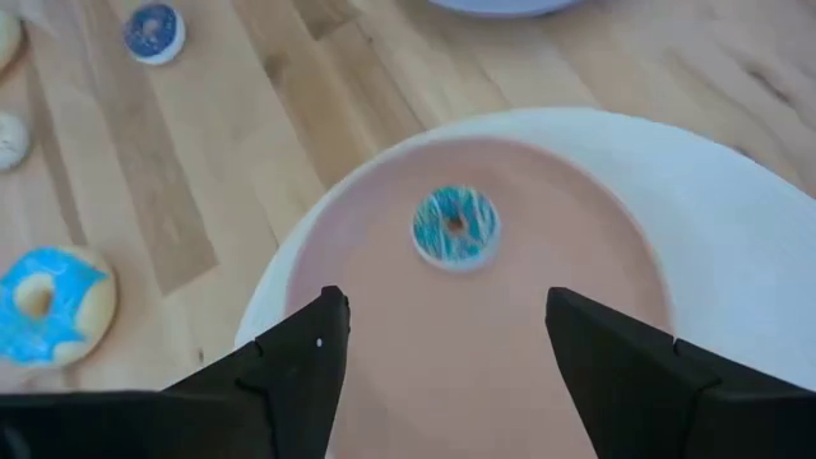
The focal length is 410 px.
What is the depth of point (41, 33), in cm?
36.4
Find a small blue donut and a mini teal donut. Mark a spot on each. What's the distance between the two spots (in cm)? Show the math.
Small blue donut: pixel (32, 335), depth ≈ 25.8 cm
Mini teal donut: pixel (457, 225), depth ≈ 22.5 cm
Gap across the image ≈ 27.2 cm
Depth gap = 25.8 - 22.5 = 3.3 cm
Distance = sqrt(gap across the image^2 + depth gap^2) = sqrt(27.2^2 + 3.3^2) = 27.4 cm
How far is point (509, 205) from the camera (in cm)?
23.5
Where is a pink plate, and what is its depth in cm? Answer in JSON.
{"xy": [454, 390], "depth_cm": 22.2}
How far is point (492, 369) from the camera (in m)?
0.221
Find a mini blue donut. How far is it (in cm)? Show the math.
Location: (154, 27)
Edges: (124, 34), (185, 34)
Size in pixels = 185 - 124 = 61 px
Physical size ≈ 5.0 cm
Distance = focal length * physical size / size in pixels = 410 * 5.0 / 61 = 33.6 cm
